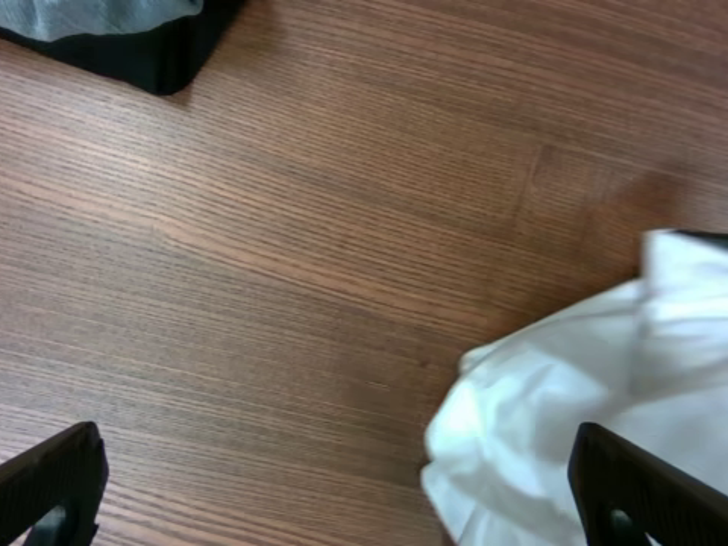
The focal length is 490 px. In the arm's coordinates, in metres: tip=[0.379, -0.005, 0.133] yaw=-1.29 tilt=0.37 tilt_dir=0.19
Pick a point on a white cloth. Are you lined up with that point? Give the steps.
White cloth: pixel (649, 338)
Where the gripper would land: (330, 319)
Gap right in the picture ≈ 0.156 m
Gap up in the picture ≈ -0.008 m
Picture right, in the arm's axes = (cos(yaw), sin(yaw)) = (cos(-1.29), sin(-1.29)) = (0.277, -0.961)
Picture up, in the arm's axes = (-sin(yaw), cos(yaw)) = (0.961, 0.277)
Move = gap right × picture right + gap up × picture up = 0.156 × (0.277, -0.961) + (-0.008) × (0.961, 0.277) = (0.036, -0.152) m
New position = tip + move = (0.379, -0.005) + (0.036, -0.152) = (0.415, -0.157) m
Length of the move = √(0.036² + (-0.152)²) = 0.156 m
Lined up (within 0.02 m)? 0.156 ≥ 0.02, so no
